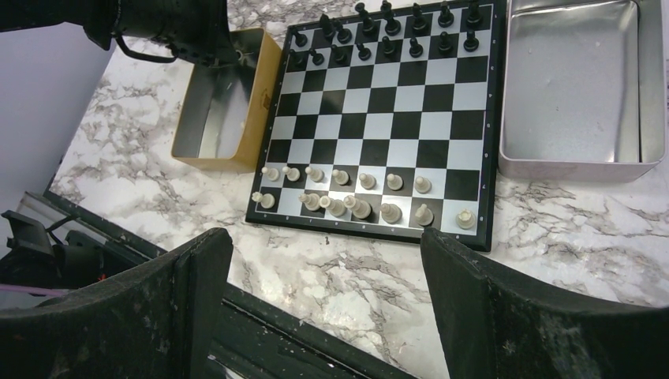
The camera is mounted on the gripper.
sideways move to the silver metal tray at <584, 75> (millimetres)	247 right
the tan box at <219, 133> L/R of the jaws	left
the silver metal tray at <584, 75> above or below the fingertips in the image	above
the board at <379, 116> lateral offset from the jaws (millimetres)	55 right
